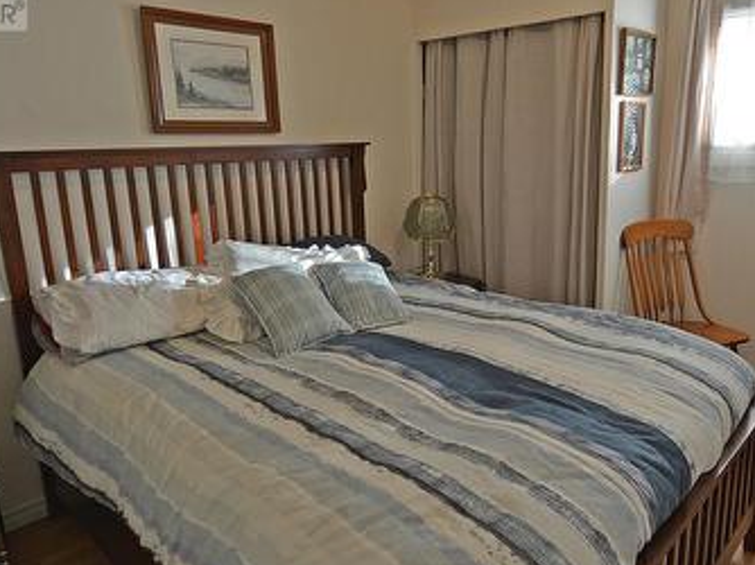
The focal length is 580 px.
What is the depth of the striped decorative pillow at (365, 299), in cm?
221.9
